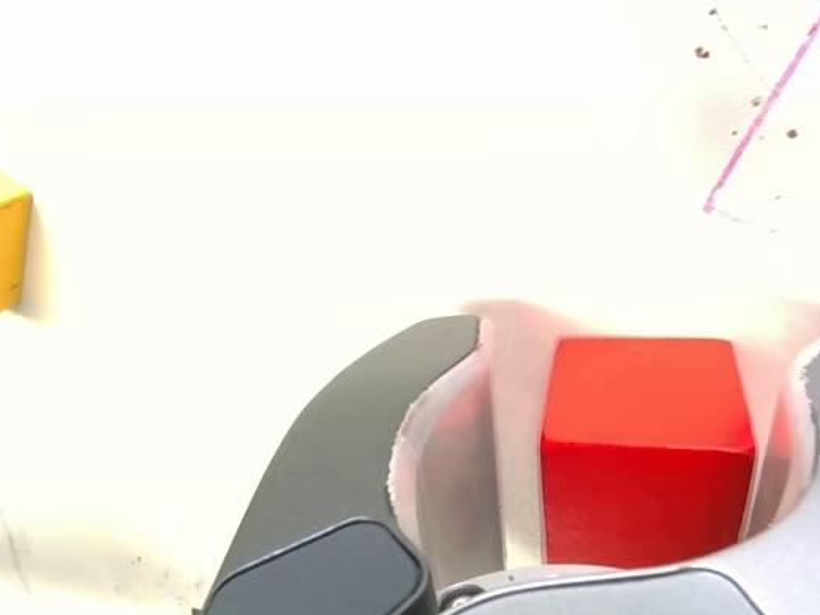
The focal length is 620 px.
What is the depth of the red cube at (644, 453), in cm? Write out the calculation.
Real size ≈ 3.7 cm
Edges: (541, 453), (754, 453)
Size in the image = 754 − 541 = 213 px
Depth = focal length × real size ÷ size in the image = 620 × 3.7 ÷ 213 = 10.8 cm
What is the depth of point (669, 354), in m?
0.14
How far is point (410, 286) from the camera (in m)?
0.15
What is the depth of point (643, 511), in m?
0.12
